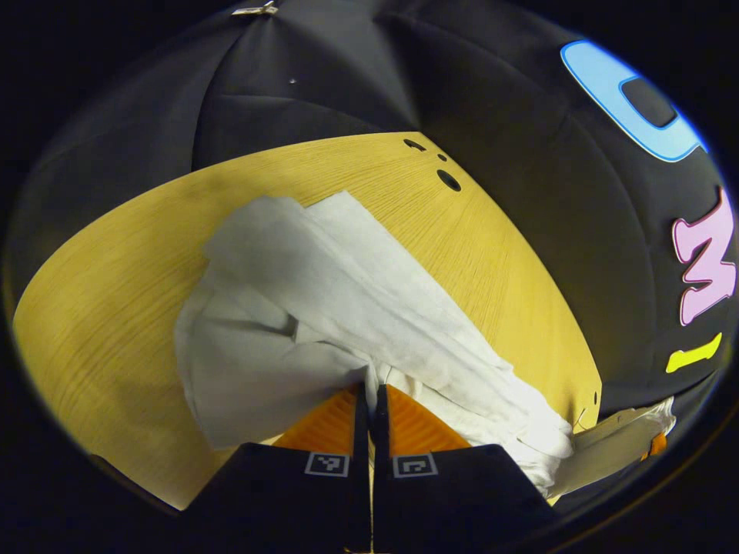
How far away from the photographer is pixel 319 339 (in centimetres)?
13.6

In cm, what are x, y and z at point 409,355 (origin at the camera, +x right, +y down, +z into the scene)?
(2.5, 5.7, 14.9)

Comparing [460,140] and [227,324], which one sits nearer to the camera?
[227,324]

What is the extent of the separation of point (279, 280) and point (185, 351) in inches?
2.86

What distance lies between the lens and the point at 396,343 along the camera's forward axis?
0.148 m

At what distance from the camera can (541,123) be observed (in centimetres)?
25.6

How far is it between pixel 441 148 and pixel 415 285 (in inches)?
16.62

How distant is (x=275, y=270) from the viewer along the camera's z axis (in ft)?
0.440

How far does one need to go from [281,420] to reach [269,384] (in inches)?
0.95

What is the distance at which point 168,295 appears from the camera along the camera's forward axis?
10.7cm

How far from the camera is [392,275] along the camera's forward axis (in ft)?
0.629

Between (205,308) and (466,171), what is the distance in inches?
21.04

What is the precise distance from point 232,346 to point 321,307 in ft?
0.189

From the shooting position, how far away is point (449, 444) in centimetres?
7.1

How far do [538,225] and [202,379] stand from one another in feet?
1.919

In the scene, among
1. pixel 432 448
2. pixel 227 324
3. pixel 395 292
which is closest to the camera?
pixel 432 448

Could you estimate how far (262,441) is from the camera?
9.4 centimetres

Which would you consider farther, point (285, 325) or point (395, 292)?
point (395, 292)

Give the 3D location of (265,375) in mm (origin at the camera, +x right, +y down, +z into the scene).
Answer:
(-56, 59, 114)

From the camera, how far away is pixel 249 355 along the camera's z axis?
115mm

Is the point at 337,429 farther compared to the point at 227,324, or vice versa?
the point at 227,324

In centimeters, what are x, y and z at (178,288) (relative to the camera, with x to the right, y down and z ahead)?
(-11.1, 0.7, 11.2)

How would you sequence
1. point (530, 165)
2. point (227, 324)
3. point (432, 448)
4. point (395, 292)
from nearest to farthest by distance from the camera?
point (432, 448), point (227, 324), point (395, 292), point (530, 165)
